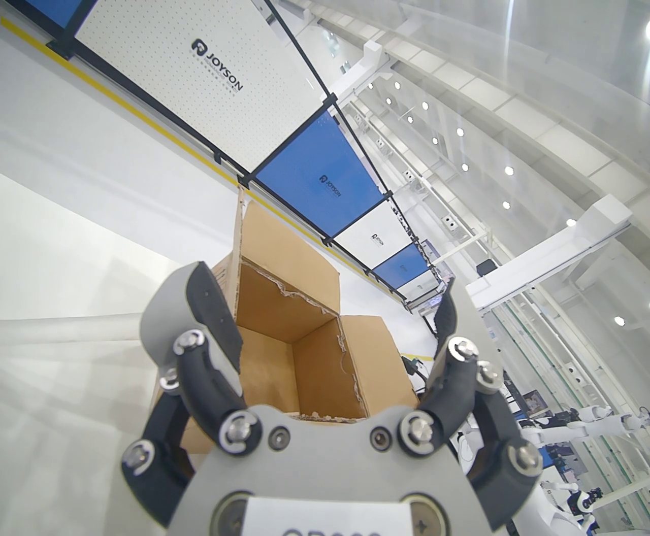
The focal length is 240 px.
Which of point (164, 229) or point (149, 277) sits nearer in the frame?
point (149, 277)

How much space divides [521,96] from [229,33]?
592.4 cm

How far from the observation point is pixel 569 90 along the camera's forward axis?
147.38 inches

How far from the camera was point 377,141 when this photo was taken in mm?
6532

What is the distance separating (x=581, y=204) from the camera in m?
4.741

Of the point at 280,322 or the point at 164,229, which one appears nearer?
the point at 280,322

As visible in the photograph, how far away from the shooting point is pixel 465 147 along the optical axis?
6.169 metres

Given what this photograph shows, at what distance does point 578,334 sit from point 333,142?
7.246 meters

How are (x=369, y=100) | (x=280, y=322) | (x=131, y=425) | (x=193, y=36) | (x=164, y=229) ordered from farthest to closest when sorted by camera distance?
(x=369, y=100), (x=193, y=36), (x=164, y=229), (x=280, y=322), (x=131, y=425)

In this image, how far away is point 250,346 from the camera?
51.2 centimetres

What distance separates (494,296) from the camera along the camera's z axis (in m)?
5.309

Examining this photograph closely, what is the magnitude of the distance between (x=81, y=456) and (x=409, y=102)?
8474 millimetres

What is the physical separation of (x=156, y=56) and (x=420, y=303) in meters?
5.592

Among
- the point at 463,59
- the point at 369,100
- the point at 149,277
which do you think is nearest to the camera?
the point at 149,277

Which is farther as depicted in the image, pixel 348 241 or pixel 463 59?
pixel 463 59

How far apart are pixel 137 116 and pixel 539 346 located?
8546 mm

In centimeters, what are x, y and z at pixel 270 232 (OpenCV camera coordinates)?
(-11.3, -6.9, 46.5)

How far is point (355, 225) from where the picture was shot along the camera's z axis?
3.375m

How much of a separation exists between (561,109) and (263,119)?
5.631 metres

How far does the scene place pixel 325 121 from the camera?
2.173 m

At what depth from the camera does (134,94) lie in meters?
1.636

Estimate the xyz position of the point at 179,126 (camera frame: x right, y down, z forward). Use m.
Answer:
(-1.175, -1.103, 1.817)

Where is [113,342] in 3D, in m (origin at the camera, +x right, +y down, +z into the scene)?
(-0.299, 0.103, 0.319)
